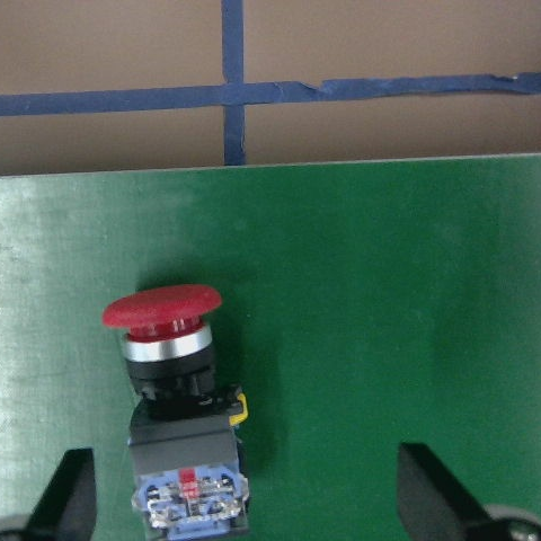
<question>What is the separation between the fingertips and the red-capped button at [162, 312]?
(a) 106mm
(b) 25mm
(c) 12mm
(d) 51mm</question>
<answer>d</answer>
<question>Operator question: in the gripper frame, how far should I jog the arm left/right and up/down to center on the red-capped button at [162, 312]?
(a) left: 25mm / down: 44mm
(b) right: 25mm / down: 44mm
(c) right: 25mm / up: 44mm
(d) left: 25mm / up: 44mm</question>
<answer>d</answer>
